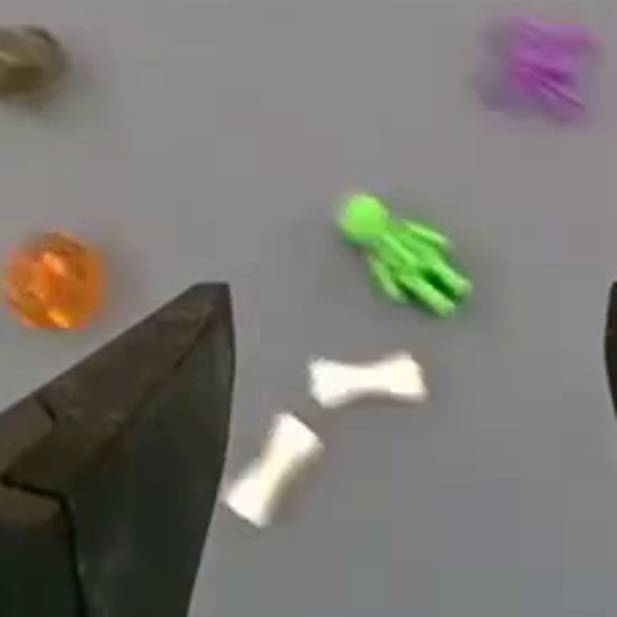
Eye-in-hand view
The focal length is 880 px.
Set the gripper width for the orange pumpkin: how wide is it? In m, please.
0.025 m.
